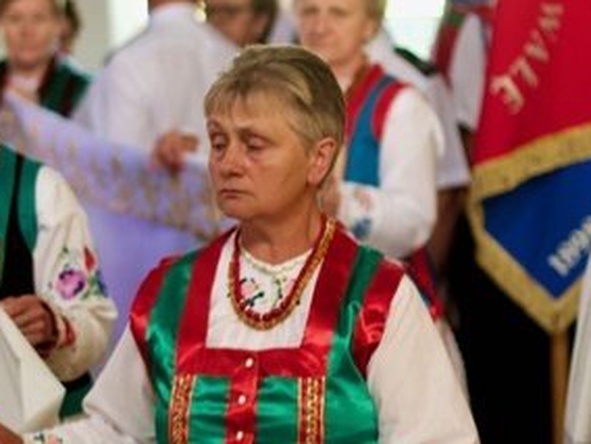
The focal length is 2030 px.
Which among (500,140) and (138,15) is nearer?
(500,140)

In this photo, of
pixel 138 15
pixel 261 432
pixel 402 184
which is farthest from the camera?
pixel 138 15

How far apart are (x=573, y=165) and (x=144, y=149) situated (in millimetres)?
1126

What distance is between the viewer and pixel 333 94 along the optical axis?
9.68ft

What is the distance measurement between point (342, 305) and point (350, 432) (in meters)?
0.18

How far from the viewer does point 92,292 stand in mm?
3579

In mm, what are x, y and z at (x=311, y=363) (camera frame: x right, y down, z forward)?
(22, 201, 2875)

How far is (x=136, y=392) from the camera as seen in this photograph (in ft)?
9.99

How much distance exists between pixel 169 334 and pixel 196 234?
6.91 feet

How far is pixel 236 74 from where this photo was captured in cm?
291

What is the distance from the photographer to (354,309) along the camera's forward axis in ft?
9.51

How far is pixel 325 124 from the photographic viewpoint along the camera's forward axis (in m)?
2.92

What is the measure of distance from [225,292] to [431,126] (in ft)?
5.41

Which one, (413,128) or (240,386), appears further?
(413,128)

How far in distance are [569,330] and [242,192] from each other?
9.37ft

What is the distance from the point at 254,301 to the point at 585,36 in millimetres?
2239

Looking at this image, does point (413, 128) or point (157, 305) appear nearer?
point (157, 305)

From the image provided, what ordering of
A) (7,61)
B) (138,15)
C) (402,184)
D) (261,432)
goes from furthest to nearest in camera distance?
(138,15), (7,61), (402,184), (261,432)

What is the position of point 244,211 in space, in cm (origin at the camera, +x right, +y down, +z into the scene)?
(-7, -1, 289)

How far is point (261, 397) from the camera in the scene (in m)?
2.88

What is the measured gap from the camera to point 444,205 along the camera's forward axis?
18.8 feet

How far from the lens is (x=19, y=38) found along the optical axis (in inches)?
238

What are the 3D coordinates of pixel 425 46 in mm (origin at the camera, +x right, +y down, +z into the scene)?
(549, -738, 8617)
